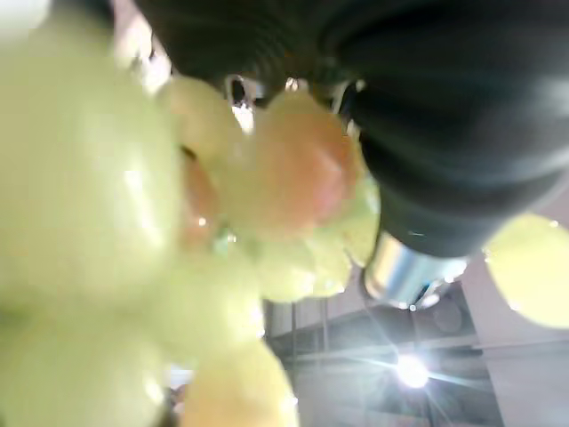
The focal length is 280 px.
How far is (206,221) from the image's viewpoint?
76 millimetres

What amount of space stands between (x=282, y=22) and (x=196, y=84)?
0.090 ft

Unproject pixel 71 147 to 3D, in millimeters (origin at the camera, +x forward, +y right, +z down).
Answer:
(47, -37, -14)

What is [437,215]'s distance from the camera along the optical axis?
0.064 metres

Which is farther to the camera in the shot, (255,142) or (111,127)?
(255,142)

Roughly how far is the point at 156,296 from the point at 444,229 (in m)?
0.072

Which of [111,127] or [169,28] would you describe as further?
[169,28]

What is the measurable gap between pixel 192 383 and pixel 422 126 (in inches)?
3.07

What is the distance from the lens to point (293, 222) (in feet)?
0.277

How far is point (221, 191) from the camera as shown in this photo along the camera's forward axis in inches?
3.13

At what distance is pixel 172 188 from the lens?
63 mm

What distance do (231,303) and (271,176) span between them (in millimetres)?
38

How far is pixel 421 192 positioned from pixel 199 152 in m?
0.056

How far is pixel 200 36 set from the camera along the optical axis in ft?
0.247

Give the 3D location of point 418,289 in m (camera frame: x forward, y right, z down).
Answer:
(0.102, 0.047, 0.022)

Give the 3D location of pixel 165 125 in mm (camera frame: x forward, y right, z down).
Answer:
(63, -28, -23)

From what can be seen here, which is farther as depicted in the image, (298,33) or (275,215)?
(275,215)

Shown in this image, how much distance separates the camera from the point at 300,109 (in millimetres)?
83

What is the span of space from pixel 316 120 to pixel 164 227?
52 millimetres

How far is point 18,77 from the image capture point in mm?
45

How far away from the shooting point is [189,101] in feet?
0.238
